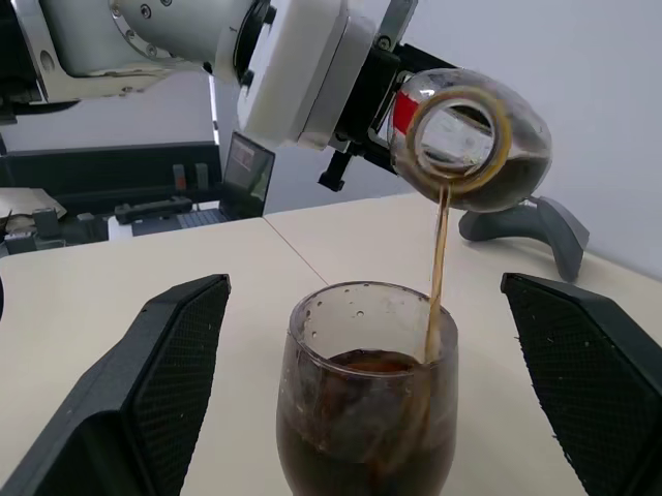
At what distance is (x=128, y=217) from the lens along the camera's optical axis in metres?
0.942

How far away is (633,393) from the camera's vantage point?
0.200ft

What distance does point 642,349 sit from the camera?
64 mm

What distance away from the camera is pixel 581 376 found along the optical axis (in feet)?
0.237

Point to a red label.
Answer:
[404, 112]

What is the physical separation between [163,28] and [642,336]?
197 millimetres

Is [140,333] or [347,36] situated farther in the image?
[347,36]

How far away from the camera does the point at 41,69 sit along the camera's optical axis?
0.630 feet

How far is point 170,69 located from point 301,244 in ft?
1.414

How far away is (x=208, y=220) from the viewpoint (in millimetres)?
963

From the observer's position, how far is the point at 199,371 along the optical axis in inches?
3.13

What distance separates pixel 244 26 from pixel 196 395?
150mm

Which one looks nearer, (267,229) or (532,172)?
(532,172)

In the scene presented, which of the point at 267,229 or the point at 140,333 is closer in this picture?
the point at 140,333

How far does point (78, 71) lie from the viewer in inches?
7.71

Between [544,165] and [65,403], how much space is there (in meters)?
0.131

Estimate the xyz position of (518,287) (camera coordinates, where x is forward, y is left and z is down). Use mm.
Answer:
(95, -45, 9)

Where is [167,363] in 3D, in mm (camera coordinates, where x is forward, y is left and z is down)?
(66, 26, 19)
